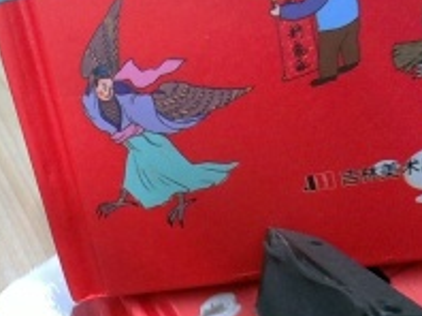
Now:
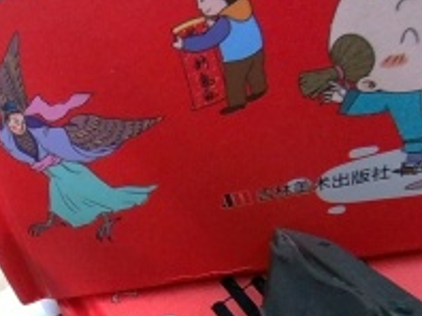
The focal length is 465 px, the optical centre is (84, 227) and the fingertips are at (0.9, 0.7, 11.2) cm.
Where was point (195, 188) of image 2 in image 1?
[277, 167]
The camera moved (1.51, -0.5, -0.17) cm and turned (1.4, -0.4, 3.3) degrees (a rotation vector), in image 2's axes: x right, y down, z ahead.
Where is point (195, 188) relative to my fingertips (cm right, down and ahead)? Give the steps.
Same point in image 1: (277, 167)
Lens distortion: small
Corrected for the turn = (277, 167) rotated by (-1.4, 0.4, -3.3) degrees = (277, 167)
Shift in x = 277 - 195 = 82 px
Pixels from centre = 277 - 84 = 193 px
Depth = (focal length · move right - pixels from centre · move ahead) / shift = (465 · 1.51 - 193 · (-0.17)) / 82 = (702.15 - (-32.81)) / 82 = 734.96 / 82 = 9.0 cm
Right of the camera = (x - centre x) · depth / focal length = (195 - 84) · 9.0 / 465 = 2.1 cm
Down from the camera = (y - centre y) · depth / focal length = (188 - 227) · 9.0 / 465 = -0.8 cm
From the fingertips = (right, down, depth) - fingertips = (2.1, -0.8, 9.0) - (0.9, 0.7, 11.2) = (1.2, -1.5, -2.2) cm
If I closed now, would that point be between the fingertips? no
